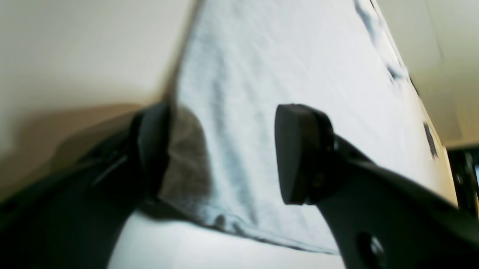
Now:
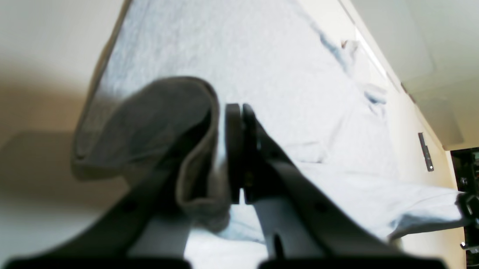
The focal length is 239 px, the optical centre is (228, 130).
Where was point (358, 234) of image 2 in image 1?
on the gripper
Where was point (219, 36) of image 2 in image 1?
out of view
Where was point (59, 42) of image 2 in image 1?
out of view
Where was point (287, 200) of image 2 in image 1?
on the gripper
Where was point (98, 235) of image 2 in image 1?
on the gripper
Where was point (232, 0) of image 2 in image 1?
out of view
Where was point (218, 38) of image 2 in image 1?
out of view
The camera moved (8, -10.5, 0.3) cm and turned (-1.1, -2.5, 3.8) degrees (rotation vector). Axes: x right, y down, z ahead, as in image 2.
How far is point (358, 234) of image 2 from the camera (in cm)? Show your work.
Same point in image 1: it moves with the camera, so can't triangulate
Estimated depth: about 5.7 cm
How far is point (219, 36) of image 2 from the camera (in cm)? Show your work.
Same point in image 1: out of view, so can't triangulate
Estimated depth: about 25.6 cm
